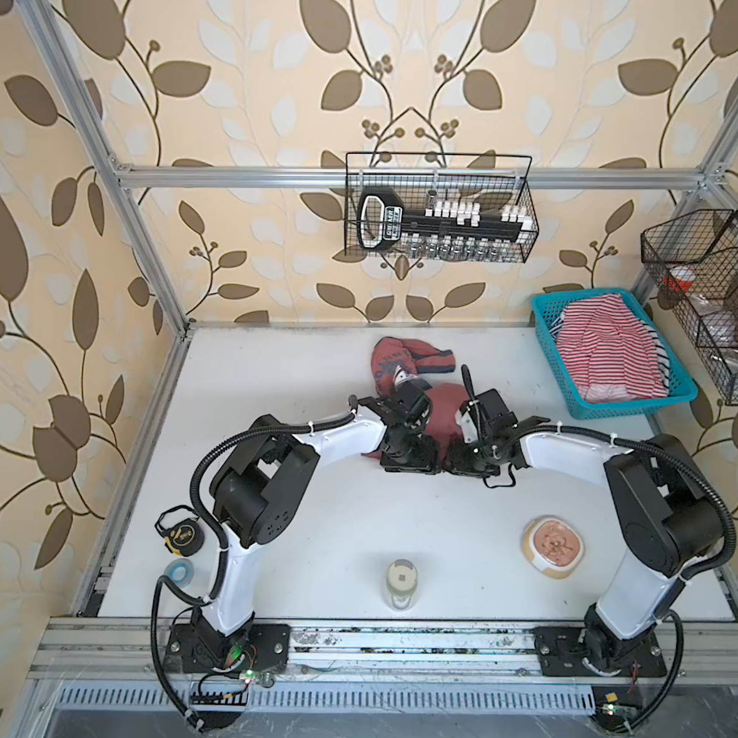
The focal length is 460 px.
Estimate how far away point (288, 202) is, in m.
0.991
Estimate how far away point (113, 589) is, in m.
0.828
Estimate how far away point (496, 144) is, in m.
0.900
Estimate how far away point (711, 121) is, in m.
0.868
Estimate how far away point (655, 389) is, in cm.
100.0
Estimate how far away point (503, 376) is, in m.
1.113
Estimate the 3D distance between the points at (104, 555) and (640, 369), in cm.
120.9
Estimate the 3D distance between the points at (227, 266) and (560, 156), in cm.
77.2
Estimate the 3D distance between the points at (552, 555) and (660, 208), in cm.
76.8
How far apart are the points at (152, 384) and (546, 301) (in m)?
1.016
